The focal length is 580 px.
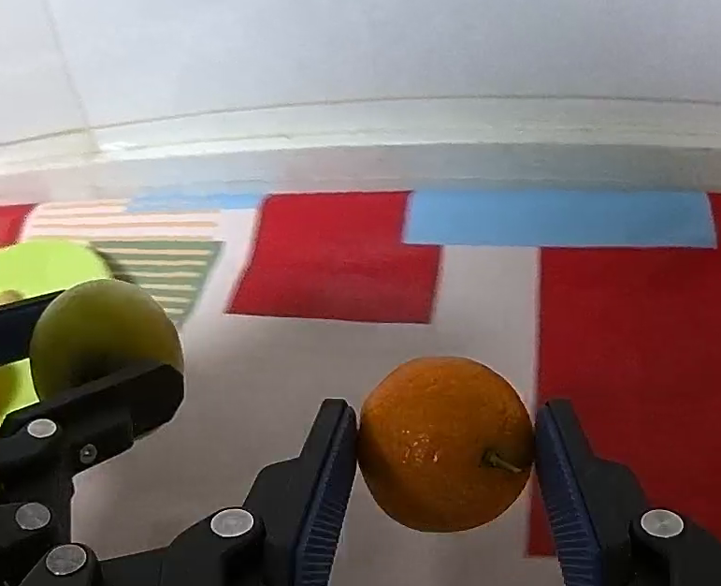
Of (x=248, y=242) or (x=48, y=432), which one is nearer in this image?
(x=48, y=432)

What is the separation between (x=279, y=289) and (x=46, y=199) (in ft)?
0.796

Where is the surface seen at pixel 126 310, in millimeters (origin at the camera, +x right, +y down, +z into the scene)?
(-66, 5, 153)

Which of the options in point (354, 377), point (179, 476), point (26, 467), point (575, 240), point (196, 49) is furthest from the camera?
point (196, 49)

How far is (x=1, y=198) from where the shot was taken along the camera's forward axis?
16.33 inches

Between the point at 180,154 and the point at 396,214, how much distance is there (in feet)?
0.491

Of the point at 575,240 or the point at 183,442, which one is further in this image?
the point at 575,240

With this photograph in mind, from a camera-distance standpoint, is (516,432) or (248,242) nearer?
(516,432)

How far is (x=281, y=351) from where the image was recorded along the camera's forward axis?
0.261 m

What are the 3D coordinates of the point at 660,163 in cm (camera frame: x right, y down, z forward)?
(15.5, -6.7, 26.6)

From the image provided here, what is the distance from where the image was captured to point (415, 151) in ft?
0.994

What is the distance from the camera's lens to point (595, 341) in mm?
229

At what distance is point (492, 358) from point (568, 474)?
14.6 centimetres

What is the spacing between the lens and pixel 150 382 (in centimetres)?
14.5

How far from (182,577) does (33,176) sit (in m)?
0.414

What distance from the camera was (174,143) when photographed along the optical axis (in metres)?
0.355

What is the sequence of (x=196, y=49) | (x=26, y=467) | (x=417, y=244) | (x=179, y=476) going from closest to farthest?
(x=26, y=467) → (x=179, y=476) → (x=417, y=244) → (x=196, y=49)

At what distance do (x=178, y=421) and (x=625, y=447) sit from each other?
183 mm

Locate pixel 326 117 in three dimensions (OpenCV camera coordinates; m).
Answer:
(-0.021, -0.099, 0.317)

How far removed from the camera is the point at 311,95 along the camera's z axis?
31.3cm

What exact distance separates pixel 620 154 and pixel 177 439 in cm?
25.4

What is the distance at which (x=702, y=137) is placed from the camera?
257mm

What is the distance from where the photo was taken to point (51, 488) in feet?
0.347
